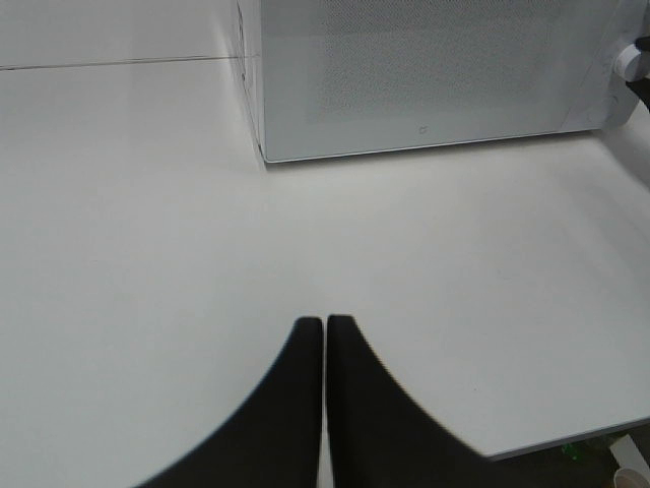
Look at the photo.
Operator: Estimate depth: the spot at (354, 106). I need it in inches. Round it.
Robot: Roughly 19 inches.
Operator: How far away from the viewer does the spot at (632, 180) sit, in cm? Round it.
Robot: Roughly 55 centimetres.
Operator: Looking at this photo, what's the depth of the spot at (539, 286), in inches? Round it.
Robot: Roughly 17 inches.
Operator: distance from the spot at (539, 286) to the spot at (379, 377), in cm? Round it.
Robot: Roughly 40 centimetres.
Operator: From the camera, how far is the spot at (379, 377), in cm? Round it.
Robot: Roughly 9 centimetres.
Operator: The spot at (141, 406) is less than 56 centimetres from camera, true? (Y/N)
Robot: Y.
